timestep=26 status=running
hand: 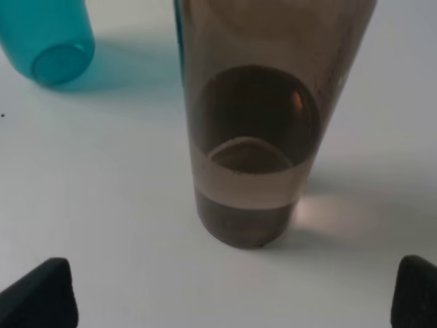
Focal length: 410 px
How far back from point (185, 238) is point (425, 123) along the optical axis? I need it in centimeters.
6 cm
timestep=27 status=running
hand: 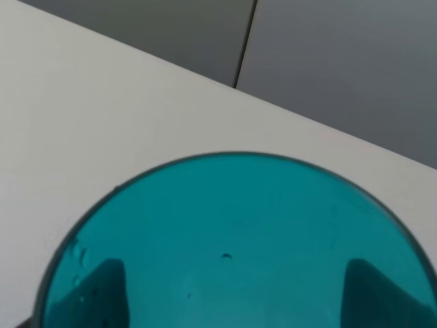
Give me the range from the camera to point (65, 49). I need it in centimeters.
30 cm
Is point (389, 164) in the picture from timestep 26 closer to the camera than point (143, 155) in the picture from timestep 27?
no
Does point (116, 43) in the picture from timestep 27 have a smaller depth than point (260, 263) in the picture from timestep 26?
no
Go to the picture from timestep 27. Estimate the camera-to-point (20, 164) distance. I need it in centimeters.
24 cm
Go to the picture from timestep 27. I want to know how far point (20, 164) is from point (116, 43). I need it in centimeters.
12 cm
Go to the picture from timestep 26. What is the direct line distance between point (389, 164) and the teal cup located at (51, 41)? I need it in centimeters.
26 cm
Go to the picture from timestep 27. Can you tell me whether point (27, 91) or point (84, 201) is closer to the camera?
point (84, 201)
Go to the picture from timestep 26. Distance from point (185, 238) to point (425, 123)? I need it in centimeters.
21 cm
